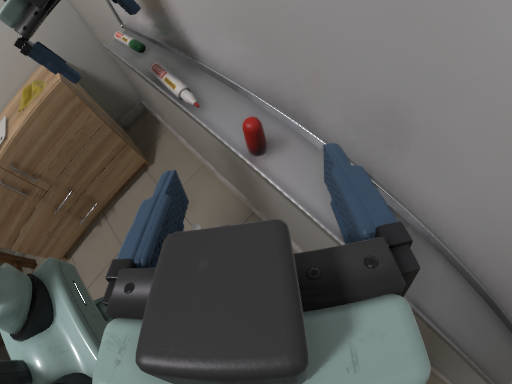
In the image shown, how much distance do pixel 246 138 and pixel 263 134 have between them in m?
0.015

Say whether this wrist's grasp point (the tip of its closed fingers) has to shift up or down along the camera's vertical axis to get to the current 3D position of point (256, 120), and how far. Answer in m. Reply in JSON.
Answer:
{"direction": "up", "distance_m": 0.047}

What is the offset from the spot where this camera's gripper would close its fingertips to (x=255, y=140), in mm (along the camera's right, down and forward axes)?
(3, -32, 48)

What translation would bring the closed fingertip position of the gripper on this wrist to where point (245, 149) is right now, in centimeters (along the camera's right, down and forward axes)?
(-0.7, -3.0, 7.8)

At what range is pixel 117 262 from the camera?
9.3 cm

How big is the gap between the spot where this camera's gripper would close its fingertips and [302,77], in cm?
8.4

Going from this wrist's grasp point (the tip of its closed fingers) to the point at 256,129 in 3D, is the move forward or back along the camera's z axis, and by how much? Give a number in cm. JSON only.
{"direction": "forward", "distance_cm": 3.7}

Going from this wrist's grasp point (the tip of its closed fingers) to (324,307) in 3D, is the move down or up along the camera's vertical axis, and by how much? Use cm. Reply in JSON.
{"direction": "down", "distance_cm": 4.3}

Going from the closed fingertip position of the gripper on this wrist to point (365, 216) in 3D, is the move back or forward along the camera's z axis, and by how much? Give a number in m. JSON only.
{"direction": "back", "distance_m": 0.065}

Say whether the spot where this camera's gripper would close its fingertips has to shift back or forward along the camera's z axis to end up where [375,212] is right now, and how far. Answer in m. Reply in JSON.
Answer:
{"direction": "back", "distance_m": 0.066}

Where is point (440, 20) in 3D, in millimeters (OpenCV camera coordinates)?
(75, -69, 61)

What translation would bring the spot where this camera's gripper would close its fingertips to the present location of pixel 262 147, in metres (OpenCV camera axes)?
(0.009, -0.029, 0.061)

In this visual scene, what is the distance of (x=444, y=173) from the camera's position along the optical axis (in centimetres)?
12.2

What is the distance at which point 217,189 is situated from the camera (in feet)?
4.190

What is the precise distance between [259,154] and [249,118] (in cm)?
4.2

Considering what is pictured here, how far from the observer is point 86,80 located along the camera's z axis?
1.081 meters

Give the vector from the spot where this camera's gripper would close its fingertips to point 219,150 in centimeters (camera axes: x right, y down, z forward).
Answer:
(-10.8, -11.5, 57.4)

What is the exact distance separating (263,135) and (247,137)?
0.57 inches

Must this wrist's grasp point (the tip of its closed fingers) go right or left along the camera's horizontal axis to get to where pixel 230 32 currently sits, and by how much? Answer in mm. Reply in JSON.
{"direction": "left", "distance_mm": 19}

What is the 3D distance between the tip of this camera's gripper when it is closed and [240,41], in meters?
0.122
